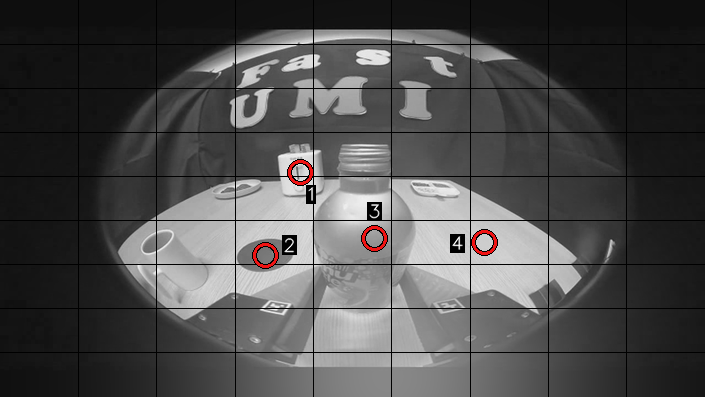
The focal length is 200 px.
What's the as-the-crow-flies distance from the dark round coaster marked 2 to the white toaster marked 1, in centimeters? ~30.6cm
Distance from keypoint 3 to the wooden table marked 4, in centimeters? ~25.0cm
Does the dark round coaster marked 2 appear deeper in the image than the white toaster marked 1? No
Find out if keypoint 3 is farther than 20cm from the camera No
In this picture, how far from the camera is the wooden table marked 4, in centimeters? ~26.9cm
